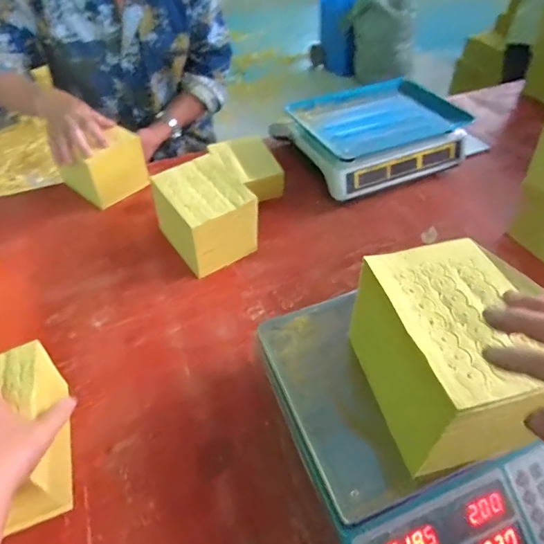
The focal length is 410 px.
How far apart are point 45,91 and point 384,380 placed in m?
0.80

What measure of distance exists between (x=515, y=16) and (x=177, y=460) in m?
2.22

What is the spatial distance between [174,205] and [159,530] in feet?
1.39

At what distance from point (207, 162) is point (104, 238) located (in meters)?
0.24

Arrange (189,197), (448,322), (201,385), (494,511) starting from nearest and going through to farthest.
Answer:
(448,322), (494,511), (201,385), (189,197)

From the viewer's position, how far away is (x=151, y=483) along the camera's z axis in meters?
0.46

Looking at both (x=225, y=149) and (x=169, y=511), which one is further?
(x=225, y=149)

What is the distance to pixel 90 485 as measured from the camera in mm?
460

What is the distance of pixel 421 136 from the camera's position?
799mm

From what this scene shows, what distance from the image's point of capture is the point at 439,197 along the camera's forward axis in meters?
0.80

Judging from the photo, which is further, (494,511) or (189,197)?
(189,197)

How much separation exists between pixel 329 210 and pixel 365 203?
0.07 meters

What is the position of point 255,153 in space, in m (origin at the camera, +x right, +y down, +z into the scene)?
(-0.034, -0.235, 0.808)

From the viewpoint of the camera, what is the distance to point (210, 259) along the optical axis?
65.1 centimetres

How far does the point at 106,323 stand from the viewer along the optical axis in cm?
61.3

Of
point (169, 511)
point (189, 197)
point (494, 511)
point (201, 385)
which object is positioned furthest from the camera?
point (189, 197)

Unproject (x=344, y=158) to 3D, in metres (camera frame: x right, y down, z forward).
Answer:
(0.131, -0.205, 0.735)

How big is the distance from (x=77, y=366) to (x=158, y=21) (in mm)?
723

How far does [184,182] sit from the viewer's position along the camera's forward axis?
0.66m

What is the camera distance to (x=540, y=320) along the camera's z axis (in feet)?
0.81

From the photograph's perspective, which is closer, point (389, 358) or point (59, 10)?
point (389, 358)

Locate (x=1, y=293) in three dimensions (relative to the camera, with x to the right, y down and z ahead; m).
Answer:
(-0.441, 0.036, 0.661)

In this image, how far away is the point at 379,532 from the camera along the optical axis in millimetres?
357
